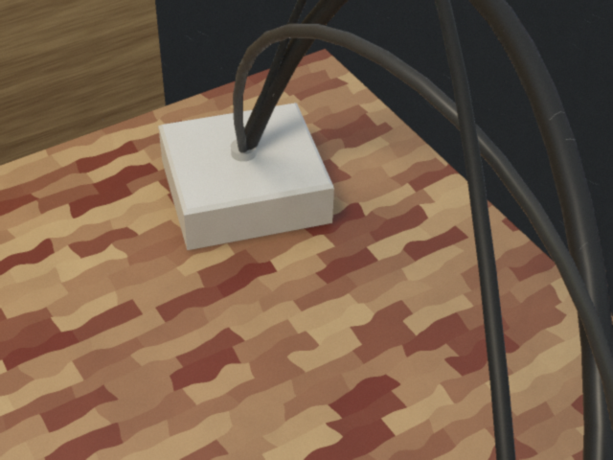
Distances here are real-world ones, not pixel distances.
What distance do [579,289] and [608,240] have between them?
153.8cm

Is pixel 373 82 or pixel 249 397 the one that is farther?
pixel 373 82

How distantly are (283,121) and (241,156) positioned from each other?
0.132 ft

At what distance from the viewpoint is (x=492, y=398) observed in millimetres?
225

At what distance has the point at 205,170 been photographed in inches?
21.44

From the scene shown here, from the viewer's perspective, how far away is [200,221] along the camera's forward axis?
0.530m

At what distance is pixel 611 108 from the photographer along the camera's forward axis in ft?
6.591

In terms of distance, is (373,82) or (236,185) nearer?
(236,185)

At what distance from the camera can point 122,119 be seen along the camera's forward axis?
1.012m

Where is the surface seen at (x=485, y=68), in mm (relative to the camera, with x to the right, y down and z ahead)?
(361, -326, 2092)

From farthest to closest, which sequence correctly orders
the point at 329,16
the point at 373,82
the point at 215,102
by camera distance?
1. the point at 373,82
2. the point at 215,102
3. the point at 329,16

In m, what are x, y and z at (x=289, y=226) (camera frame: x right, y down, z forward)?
(-0.009, -0.002, 0.551)

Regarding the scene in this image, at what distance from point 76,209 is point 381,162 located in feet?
0.571

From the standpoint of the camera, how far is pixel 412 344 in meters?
0.503

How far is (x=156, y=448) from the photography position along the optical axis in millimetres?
460

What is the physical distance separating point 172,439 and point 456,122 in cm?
23.2

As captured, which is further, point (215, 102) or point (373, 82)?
point (373, 82)

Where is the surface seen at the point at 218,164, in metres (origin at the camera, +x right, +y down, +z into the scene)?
(-0.046, -0.035, 0.548)

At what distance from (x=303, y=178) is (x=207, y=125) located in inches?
2.67

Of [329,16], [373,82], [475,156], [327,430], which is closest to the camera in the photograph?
[475,156]

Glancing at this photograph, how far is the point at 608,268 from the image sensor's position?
1711mm

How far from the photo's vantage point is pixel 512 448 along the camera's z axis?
221mm

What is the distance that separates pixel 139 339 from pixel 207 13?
1788mm
